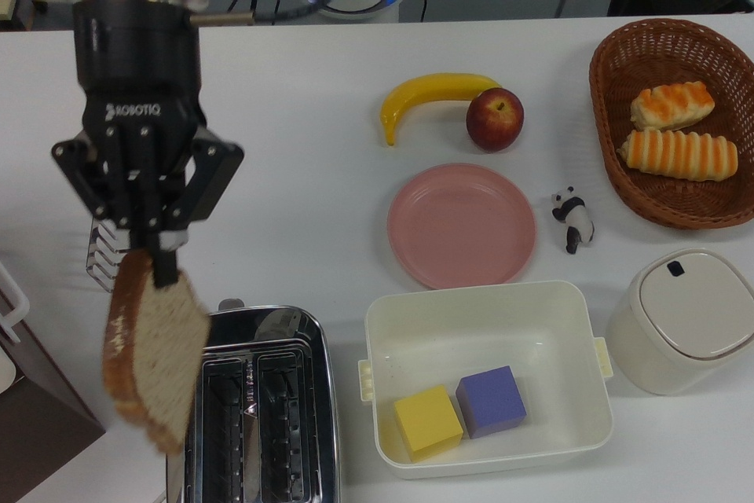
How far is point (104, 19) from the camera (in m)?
0.407
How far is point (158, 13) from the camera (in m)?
0.413
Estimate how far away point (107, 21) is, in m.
0.407
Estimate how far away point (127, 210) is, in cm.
45.2
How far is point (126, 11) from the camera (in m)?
0.405
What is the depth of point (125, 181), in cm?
44.8
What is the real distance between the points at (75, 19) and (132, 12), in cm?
4.0
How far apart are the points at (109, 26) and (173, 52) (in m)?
0.037
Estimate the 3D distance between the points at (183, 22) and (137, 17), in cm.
3.4
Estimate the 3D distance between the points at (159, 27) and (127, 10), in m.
0.019
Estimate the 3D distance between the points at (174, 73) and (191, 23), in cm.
3.7
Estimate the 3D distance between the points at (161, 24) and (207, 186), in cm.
9.8
